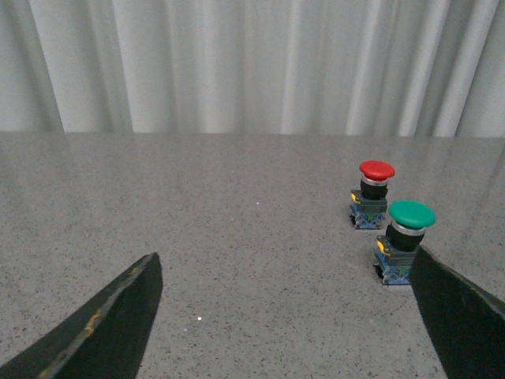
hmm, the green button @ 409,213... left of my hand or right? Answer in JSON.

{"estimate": "right"}

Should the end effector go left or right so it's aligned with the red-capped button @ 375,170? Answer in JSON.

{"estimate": "right"}

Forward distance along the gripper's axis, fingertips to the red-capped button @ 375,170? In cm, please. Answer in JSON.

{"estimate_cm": 23.5}

